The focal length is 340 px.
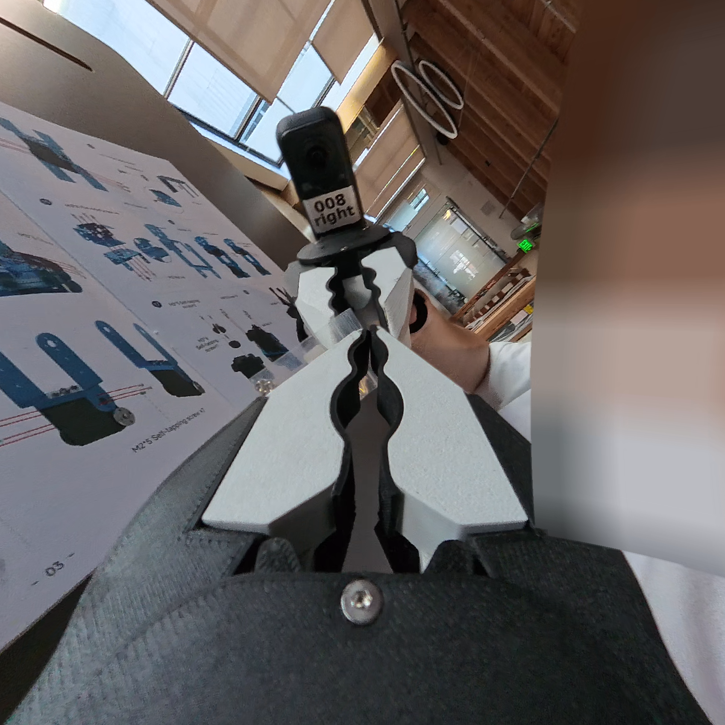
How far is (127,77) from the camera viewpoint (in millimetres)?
513

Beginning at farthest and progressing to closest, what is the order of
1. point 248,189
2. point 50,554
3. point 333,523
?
point 248,189, point 50,554, point 333,523

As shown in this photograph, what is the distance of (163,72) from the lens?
353.2 cm

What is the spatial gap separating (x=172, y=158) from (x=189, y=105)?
190.96 inches

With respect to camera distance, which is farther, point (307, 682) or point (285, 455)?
point (285, 455)

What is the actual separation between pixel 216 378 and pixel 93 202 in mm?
156

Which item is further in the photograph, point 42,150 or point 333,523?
point 42,150

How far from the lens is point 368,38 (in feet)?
15.945

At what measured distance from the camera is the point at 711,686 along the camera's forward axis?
0.138 meters

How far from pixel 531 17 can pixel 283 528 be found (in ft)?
17.017

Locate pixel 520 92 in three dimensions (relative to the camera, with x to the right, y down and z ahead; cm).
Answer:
(211.0, -359.6, 451.2)

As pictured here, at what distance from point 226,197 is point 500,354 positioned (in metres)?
0.394

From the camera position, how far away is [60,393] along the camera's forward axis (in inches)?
5.18

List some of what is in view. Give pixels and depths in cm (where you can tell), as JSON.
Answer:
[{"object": "small clear plastic bag", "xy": [293, 353]}, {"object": "printed assembly sheet", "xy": [95, 306], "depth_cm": 16.9}]

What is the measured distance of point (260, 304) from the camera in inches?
11.75

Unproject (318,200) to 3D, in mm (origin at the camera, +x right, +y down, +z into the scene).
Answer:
(-33, -122, 259)

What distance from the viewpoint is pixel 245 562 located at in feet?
0.197

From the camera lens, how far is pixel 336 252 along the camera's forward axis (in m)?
0.242
